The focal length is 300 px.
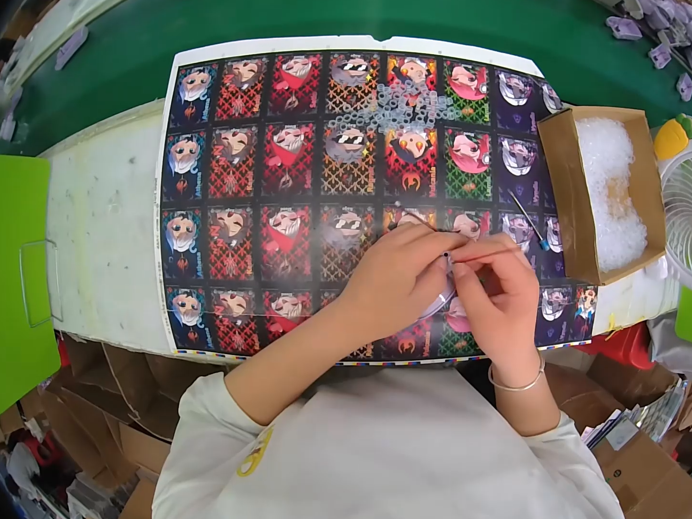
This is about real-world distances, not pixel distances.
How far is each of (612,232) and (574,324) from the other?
0.138m

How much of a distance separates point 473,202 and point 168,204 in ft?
1.172

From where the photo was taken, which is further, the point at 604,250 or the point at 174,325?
the point at 174,325

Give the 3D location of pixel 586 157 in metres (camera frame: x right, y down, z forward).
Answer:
(0.276, -0.123, 0.244)

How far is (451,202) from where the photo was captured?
30.1cm

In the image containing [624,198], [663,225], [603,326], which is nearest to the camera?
[663,225]

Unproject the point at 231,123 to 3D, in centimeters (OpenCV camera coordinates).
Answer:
(-13.8, -15.4, 29.8)

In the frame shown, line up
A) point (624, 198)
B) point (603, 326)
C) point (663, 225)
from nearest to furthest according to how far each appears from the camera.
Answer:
point (663, 225), point (624, 198), point (603, 326)

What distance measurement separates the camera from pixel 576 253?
268mm

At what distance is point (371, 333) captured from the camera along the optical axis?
25.5 cm

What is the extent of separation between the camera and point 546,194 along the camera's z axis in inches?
11.44

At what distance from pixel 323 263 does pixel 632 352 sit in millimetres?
1002

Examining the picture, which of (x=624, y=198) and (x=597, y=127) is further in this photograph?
(x=624, y=198)

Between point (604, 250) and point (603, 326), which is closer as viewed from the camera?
point (604, 250)

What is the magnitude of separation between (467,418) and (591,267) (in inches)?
8.37

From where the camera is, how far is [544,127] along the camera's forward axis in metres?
0.267

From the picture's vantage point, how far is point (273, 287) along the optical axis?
319 millimetres

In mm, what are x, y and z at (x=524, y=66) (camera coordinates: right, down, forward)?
(214, -249, 262)

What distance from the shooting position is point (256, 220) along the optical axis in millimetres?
313

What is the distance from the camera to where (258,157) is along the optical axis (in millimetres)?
304

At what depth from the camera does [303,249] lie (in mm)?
316

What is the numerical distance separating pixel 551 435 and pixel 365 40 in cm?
52.3

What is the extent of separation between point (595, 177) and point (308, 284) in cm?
37.9
